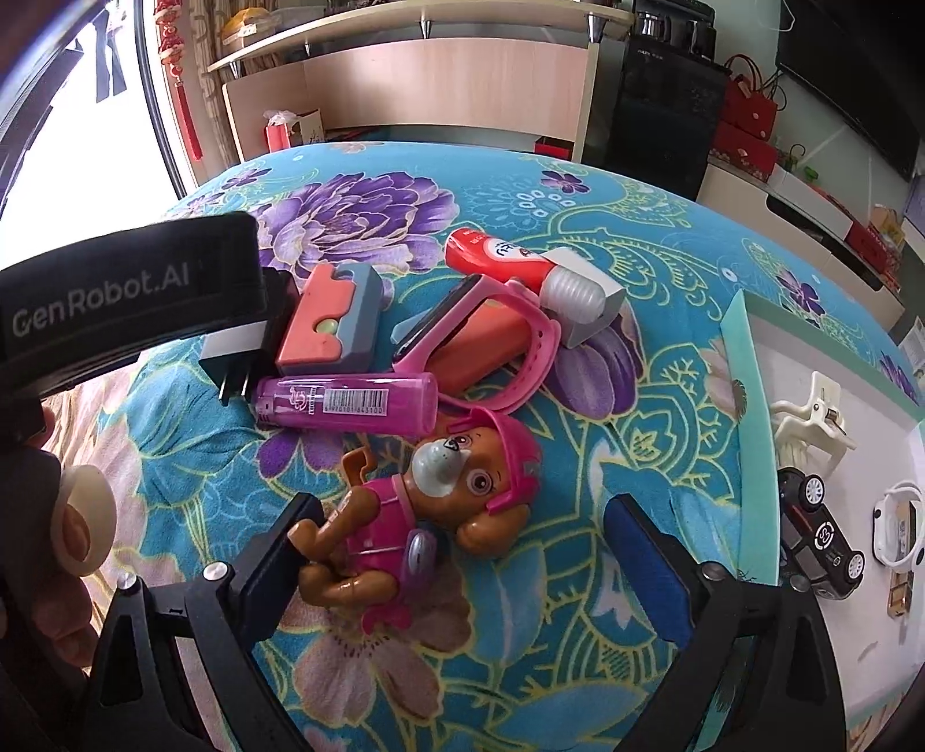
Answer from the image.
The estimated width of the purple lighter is 0.7in.
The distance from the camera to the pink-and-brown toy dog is 3.8in.
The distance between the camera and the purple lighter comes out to 4.3in.
